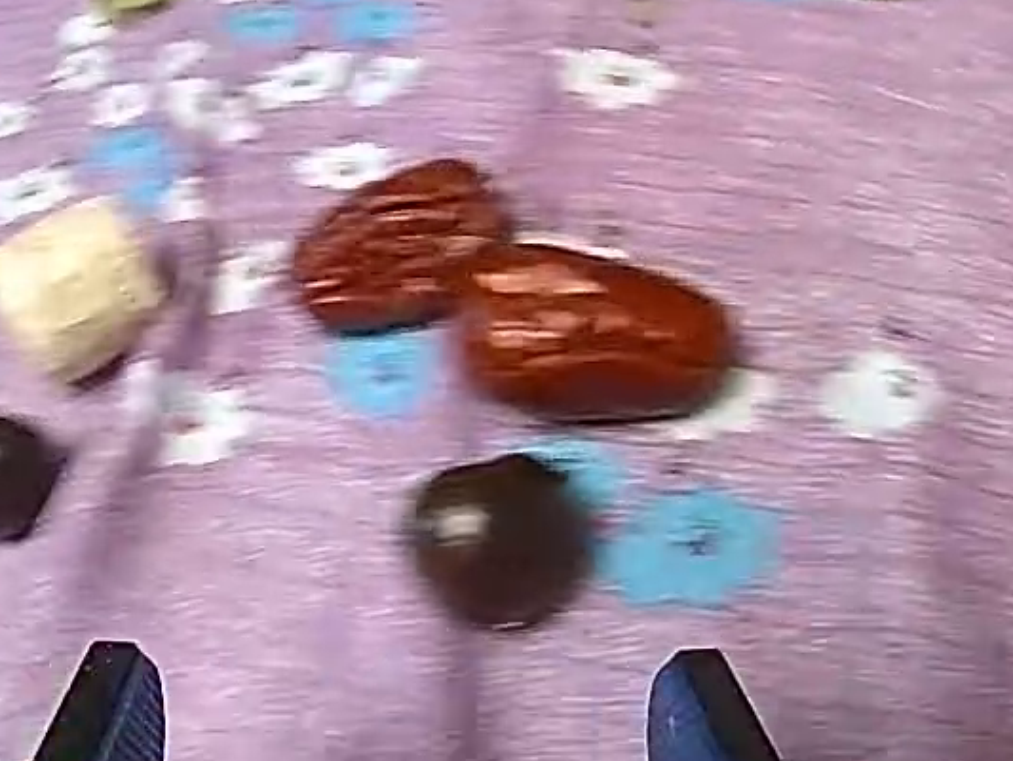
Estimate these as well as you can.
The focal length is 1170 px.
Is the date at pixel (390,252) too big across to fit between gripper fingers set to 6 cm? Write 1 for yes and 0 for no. 0
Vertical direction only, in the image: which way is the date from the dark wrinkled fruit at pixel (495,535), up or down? up
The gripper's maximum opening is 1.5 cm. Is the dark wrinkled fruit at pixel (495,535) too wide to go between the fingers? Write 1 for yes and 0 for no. 1
